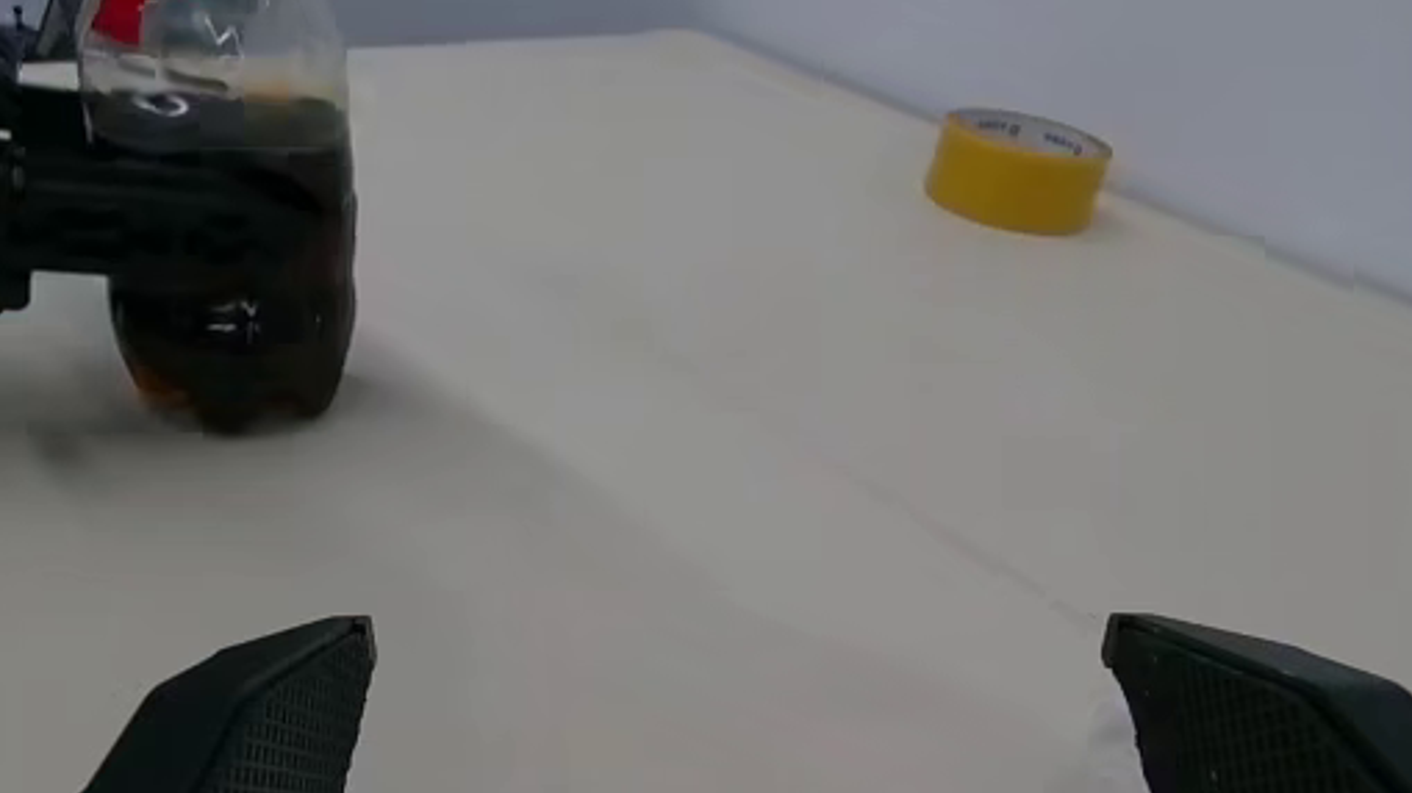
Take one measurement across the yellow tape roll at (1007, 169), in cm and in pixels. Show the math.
Physical span ≈ 8.2 cm
Edge pixels: (936, 151), (1097, 194)
Apparent span = √((1097 - 936)² + (194 - 151)²) = 167 px
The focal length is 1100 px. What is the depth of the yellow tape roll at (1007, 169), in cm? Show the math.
Depth = focal length × physical span / apparent span = 1100 × 8.2 / 167 = 54.0 cm
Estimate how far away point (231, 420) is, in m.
0.31
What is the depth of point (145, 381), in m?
0.30
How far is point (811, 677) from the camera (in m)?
0.26
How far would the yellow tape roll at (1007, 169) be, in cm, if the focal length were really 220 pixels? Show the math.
Depth = focal length × physical span / apparent span = 220 × 8.2 / 167 = 10.8 cm
